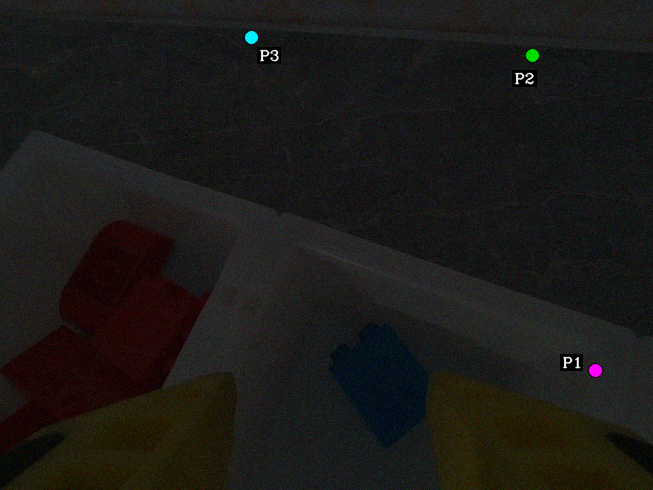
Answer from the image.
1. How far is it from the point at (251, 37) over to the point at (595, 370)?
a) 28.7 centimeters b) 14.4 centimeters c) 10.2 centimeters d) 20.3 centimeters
a)
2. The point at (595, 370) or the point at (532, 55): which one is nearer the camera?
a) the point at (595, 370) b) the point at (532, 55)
a)
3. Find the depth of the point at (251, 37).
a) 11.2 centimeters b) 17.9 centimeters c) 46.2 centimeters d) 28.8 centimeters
d)
